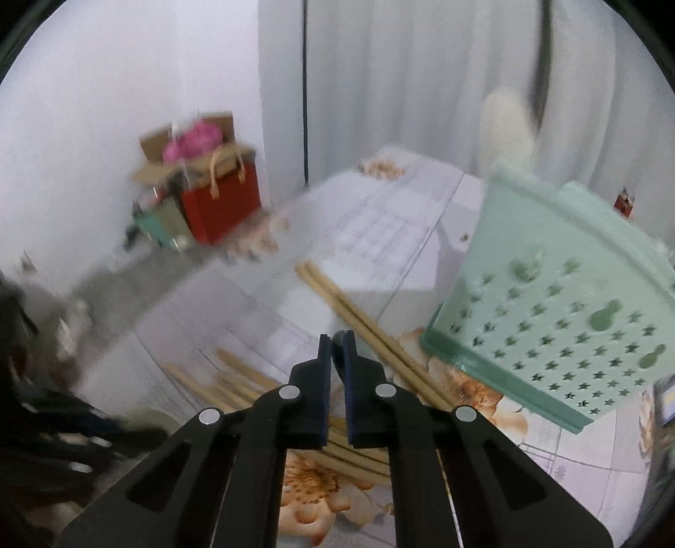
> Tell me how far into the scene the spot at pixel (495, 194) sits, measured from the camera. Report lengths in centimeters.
9.6cm
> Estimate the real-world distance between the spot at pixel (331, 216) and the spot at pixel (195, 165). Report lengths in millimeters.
823mm
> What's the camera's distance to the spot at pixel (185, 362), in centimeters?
16.9cm
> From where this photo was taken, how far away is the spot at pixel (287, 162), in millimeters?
1143mm
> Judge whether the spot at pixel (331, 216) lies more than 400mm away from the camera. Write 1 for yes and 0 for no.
0
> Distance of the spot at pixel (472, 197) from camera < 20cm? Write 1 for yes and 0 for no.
0
